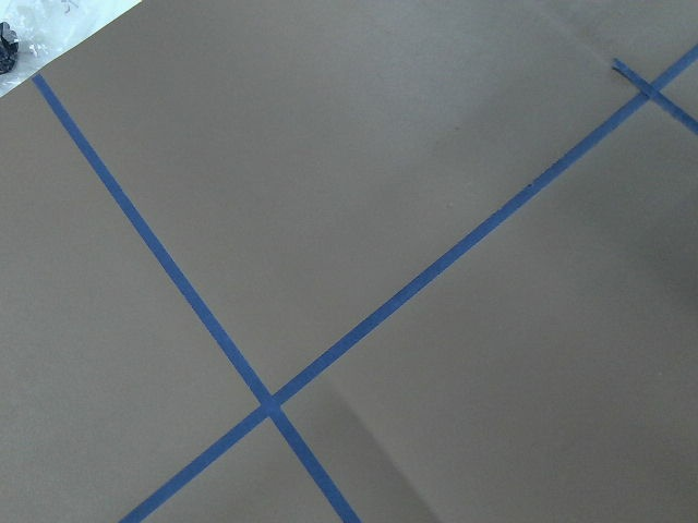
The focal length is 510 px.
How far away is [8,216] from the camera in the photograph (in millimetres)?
447

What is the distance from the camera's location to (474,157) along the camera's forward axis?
421mm

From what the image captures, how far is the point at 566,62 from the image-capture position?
440 mm

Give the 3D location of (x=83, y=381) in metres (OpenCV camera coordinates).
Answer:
(-0.207, 0.091, 0.394)

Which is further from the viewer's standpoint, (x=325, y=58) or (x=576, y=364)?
(x=325, y=58)

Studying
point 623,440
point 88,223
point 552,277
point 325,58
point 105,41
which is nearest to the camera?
point 623,440

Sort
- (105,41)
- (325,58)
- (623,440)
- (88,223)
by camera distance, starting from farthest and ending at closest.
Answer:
(105,41) > (325,58) > (88,223) > (623,440)

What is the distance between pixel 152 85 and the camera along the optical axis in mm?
476

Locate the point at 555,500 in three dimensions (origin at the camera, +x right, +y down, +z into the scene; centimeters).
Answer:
(13.8, 15.8, 33.8)

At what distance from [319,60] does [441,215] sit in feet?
0.620

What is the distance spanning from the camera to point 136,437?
1.237ft

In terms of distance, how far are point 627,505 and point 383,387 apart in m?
0.177

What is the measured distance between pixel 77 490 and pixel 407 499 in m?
0.239

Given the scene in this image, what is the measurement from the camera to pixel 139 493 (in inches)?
14.35

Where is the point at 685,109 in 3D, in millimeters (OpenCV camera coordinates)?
(277, -128, 416)

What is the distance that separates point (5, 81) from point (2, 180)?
217 millimetres

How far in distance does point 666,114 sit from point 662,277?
142 millimetres

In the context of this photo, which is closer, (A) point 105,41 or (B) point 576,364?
(B) point 576,364

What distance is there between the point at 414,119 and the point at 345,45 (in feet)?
0.338

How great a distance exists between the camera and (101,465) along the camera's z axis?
14.68 inches

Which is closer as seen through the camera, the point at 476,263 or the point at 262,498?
the point at 262,498

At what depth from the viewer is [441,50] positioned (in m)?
0.457

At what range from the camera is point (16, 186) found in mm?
456
